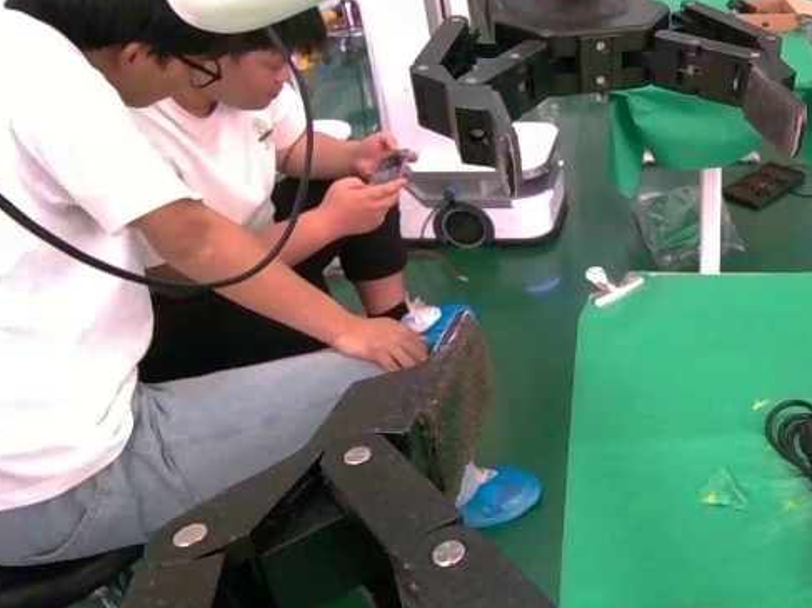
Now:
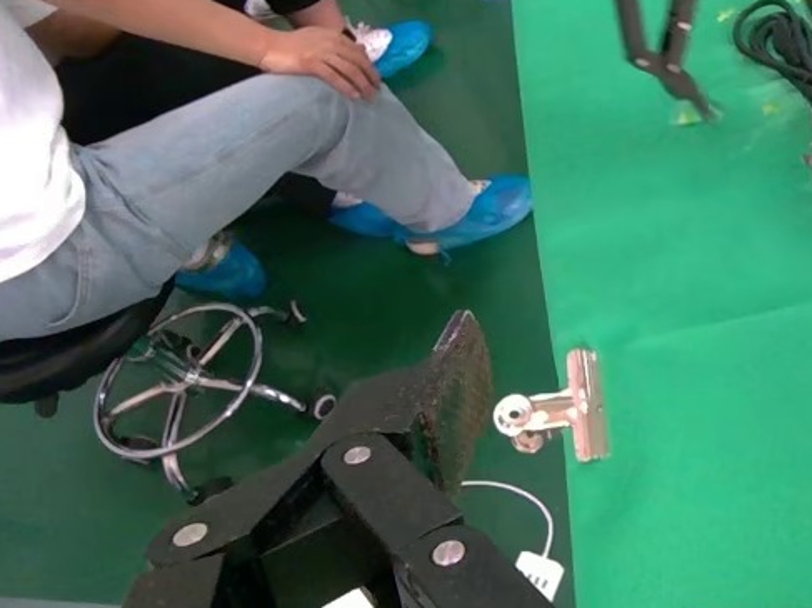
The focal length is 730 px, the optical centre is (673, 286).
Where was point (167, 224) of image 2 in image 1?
[190, 475]
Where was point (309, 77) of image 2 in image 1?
[370, 363]
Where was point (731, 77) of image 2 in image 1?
[758, 466]
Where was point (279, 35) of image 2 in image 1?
[357, 322]
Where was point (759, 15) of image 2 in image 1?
[789, 413]
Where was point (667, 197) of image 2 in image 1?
[686, 576]
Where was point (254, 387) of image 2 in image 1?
out of view
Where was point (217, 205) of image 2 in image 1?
[242, 465]
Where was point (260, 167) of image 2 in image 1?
[295, 433]
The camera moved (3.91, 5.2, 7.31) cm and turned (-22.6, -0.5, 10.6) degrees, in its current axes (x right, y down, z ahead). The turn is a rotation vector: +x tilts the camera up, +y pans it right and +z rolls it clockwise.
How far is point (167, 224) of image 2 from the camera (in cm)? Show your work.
In image 1: (190, 475)
Lens distortion: small
Without the rotation = (190, 475) rotated by (22.6, 0.5, -10.6) degrees = (235, 265)
Disparity in x = 235 - 167 = 68 px
Pixels from centre = 235 - 673 = -438 px
Depth = (focal length * move right - pixels from centre * move ahead) / disparity = (730 * 3.91 - (-438) * 7.31) / 68 = (2854.3 - (-3201.78)) / 68 = 6056.08 / 68 = 89.1 cm
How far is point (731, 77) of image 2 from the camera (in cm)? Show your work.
In image 1: (758, 466)
Lens distortion: small
Without the rotation = (758, 466) rotated by (22.6, 0.5, -10.6) degrees = (768, 156)
Disparity in y = 156 - 77 = 79 px
Pixels from centre = 156 - 286 = -130 px
Depth = (focal length * move down - pixels from centre * move ahead) / disparity = (730 * 5.2 - (-130) * 7.31) / 79 = (3796 - (-950.3)) / 79 = 4746.3 / 79 = 60.1 cm
